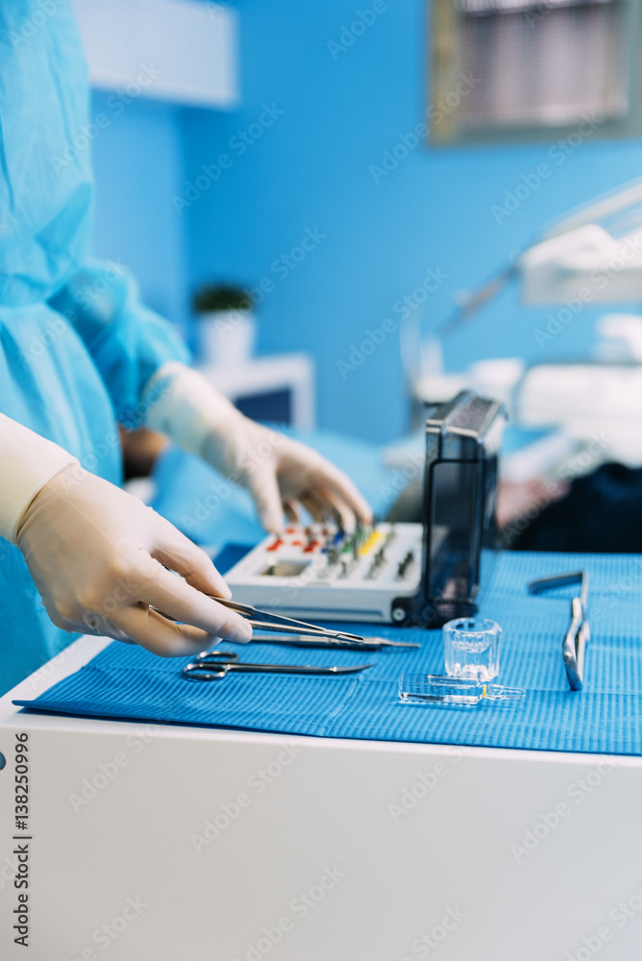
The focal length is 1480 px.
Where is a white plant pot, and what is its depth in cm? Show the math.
Pixel: (226, 337)
Edges: (199, 350), (256, 323)
Size in pixels = √((256 − 199)² + (350 − 323)²) = 63 px
True size ≈ 12.4 cm
Distance from the camera = focal length × true size ÷ size in pixels = 1480 × 12.4 ÷ 63 = 291.3 cm
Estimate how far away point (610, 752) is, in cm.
76.3
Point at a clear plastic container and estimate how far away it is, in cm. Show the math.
Pixel: (453, 691)
Edges: (399, 688), (525, 696)
Size in pixels = √((525 − 399)² + (696 − 688)²) = 126 px
True size ≈ 7.2 cm
Distance from the camera = focal length × true size ÷ size in pixels = 1480 × 7.2 ÷ 126 = 84.6 cm
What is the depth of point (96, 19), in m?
2.43
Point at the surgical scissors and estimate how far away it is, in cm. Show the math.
Pixel: (231, 662)
Edges: (183, 668), (371, 666)
Size in pixels = √((371 − 183)² + (668 − 666)²) = 188 px
True size ≈ 11.2 cm
Distance from the camera = focal length × true size ÷ size in pixels = 1480 × 11.2 ÷ 188 = 88.2 cm
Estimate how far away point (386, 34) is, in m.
2.87
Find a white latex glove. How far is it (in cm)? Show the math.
Pixel: (120, 568)
Edges: (30, 506), (245, 641)
Size in pixels = √((245 − 30)² + (641 − 506)²) = 254 px
True size ≈ 13.8 cm
Distance from the camera = focal length × true size ÷ size in pixels = 1480 × 13.8 ÷ 254 = 80.4 cm
